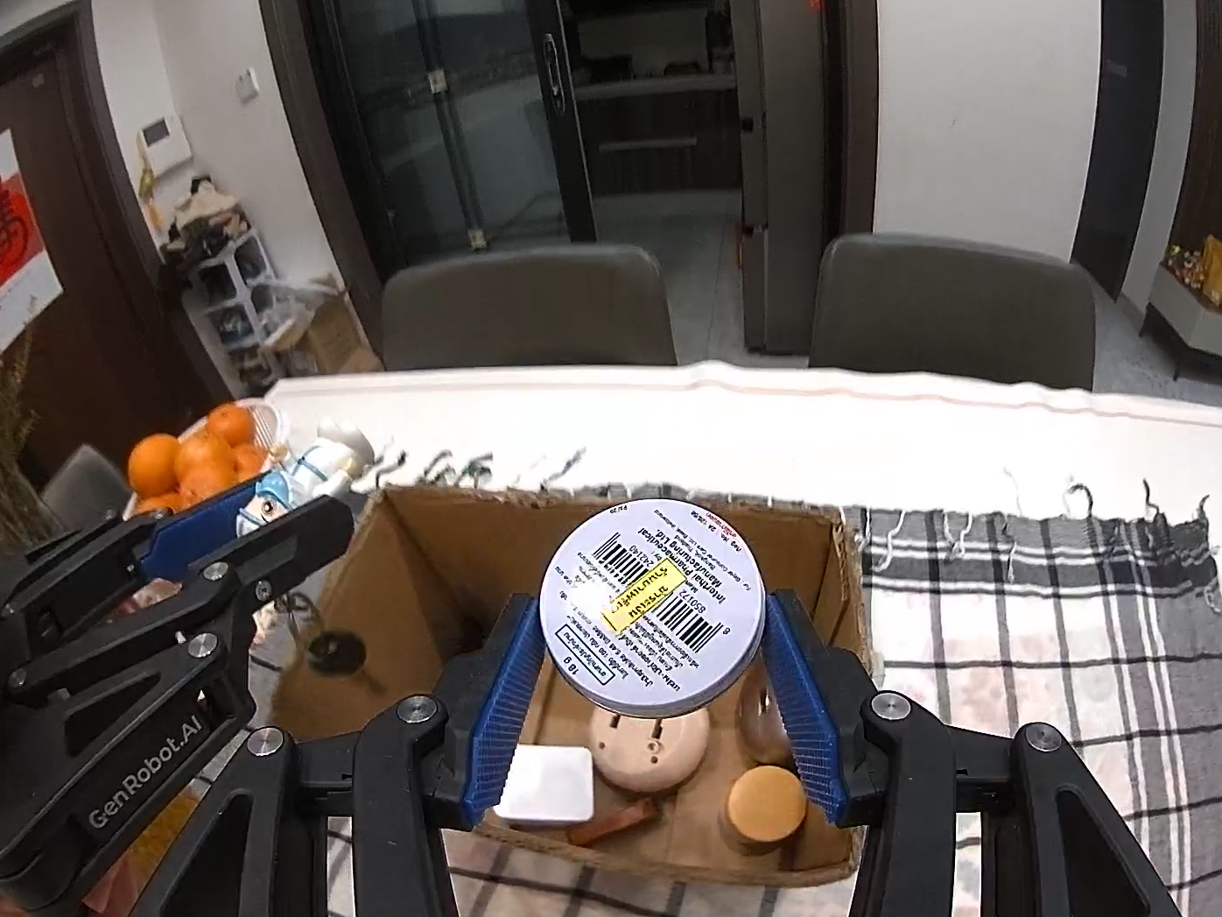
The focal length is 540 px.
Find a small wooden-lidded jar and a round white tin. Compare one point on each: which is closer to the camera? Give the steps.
Small wooden-lidded jar: pixel (766, 807), depth: about 21.9 cm
Round white tin: pixel (654, 621), depth: about 10.8 cm
Depths: 10.8 < 21.9
Answer: round white tin
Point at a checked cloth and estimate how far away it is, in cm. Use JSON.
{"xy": [1037, 652], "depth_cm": 29.1}
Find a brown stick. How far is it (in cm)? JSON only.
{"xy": [613, 824], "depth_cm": 24.6}
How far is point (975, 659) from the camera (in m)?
0.299
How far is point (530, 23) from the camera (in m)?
0.963
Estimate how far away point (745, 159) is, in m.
1.325
